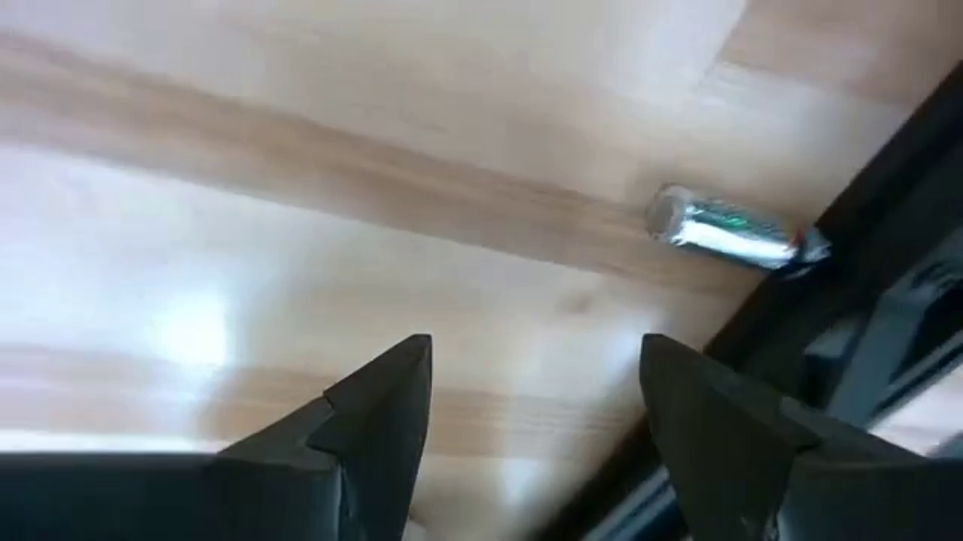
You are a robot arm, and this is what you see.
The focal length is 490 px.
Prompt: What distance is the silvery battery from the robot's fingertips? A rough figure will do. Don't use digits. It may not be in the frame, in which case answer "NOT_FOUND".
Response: Six centimetres.

